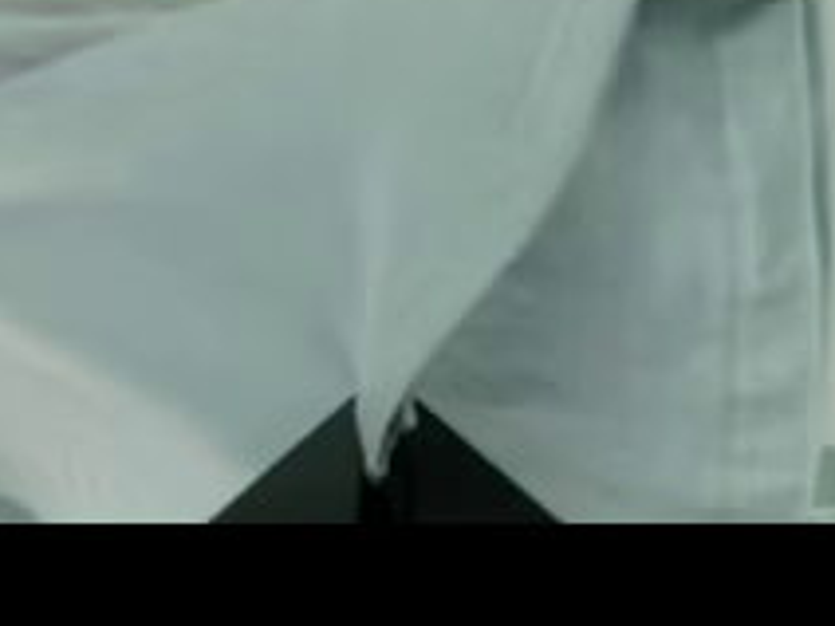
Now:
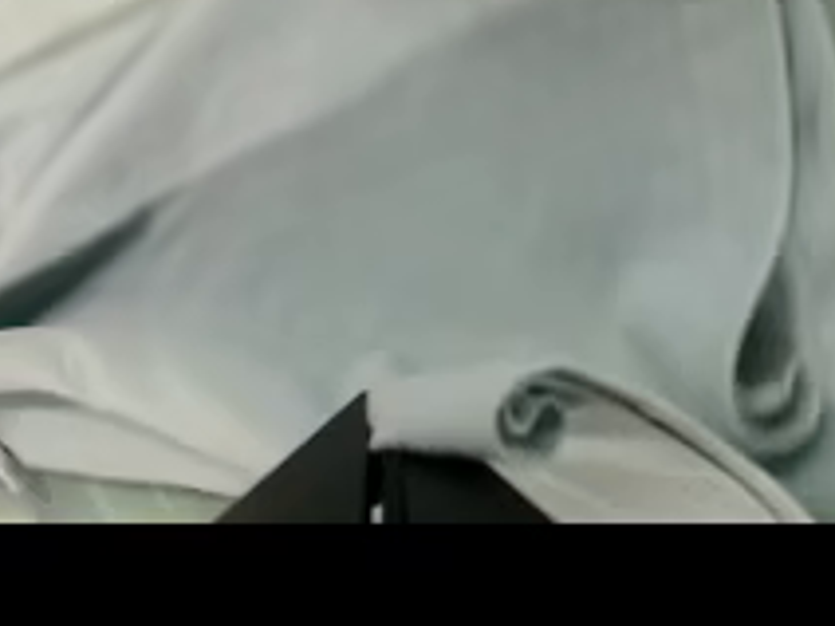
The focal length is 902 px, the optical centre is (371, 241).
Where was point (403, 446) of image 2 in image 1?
on the gripper
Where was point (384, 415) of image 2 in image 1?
moved
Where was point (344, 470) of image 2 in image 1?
on the gripper
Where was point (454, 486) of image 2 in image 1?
on the gripper
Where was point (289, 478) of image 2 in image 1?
on the gripper
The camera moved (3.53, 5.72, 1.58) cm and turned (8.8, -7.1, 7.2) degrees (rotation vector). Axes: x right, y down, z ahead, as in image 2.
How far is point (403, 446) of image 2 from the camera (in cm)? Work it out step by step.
Match in image 1: it moves with the camera, so can't triangulate
Estimated depth: about 16.4 cm
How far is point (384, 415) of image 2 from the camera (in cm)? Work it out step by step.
Match in image 1: it moved, so can't triangulate
Estimated depth: about 17.9 cm
